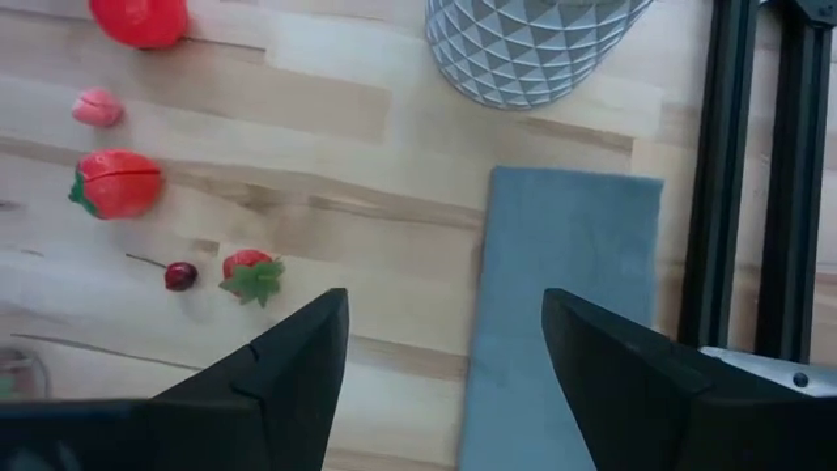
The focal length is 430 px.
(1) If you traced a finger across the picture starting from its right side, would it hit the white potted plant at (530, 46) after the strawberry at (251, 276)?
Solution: no
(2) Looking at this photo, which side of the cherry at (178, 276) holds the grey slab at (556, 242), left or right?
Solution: right
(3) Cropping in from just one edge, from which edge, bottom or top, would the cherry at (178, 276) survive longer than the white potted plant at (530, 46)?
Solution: top
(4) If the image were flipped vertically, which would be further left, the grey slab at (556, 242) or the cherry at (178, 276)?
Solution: the cherry
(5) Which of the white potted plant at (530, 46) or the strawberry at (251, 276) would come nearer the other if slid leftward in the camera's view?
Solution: the white potted plant
